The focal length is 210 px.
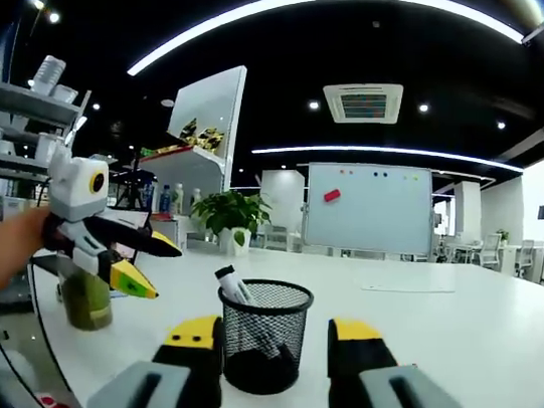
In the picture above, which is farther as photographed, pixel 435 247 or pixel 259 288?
pixel 435 247

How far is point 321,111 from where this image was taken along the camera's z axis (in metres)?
3.474

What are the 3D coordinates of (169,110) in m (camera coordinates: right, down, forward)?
(-1.834, -1.710, 3.217)

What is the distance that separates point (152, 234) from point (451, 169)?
6435mm

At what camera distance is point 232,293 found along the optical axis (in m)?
0.173

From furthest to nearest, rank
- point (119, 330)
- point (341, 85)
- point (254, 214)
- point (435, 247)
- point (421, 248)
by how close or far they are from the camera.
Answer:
point (435, 247) → point (341, 85) → point (421, 248) → point (254, 214) → point (119, 330)

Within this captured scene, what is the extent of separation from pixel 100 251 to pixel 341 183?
1399 mm

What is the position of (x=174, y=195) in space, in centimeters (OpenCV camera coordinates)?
(-53.6, -5.3, 108.1)

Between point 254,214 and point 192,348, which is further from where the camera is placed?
point 254,214

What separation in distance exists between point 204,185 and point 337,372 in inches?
53.52

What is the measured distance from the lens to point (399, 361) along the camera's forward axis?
0.168m

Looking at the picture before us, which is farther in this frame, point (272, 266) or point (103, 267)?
point (272, 266)

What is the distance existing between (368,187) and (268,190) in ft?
14.697

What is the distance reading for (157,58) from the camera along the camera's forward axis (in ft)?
5.507

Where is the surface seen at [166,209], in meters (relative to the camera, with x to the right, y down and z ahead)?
(-0.698, 0.028, 1.280)

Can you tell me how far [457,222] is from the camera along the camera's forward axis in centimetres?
439.1

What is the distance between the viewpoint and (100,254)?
14.5cm

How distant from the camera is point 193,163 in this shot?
1.207 m

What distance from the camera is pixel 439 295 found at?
0.375 m

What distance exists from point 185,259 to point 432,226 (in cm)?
143.6

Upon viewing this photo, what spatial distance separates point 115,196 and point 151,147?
6797mm

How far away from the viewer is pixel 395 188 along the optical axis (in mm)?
1232

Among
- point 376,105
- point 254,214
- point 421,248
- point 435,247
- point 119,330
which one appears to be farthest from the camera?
point 435,247
